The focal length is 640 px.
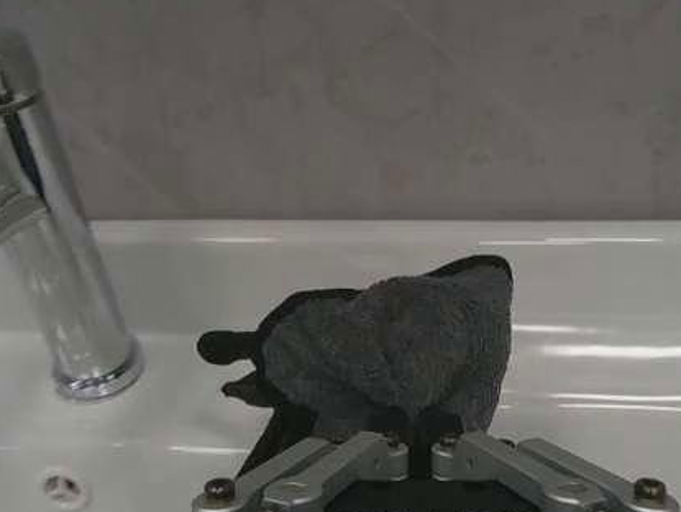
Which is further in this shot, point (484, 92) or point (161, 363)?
point (161, 363)

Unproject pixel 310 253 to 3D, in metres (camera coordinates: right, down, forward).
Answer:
(-0.017, -0.001, 0.381)

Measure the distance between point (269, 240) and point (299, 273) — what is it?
2.6 centimetres

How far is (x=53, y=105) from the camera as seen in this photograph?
0.38 m

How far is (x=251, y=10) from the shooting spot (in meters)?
0.34

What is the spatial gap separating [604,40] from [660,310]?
15.2cm

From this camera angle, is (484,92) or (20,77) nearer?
(20,77)

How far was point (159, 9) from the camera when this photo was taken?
34.5 centimetres

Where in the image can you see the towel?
(391, 343)

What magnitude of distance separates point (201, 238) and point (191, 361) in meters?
0.07

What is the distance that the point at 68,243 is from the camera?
12.84 inches

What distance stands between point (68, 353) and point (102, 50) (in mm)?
168

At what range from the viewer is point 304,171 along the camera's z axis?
1.254 feet

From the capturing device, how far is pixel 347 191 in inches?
15.17

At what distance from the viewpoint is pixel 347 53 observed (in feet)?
1.14

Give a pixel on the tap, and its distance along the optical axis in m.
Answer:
[35,224], 0.311 m

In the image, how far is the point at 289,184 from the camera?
0.39m

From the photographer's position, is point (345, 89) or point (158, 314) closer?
point (345, 89)

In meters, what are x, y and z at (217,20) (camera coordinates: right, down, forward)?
(-0.064, -0.124, 0.344)
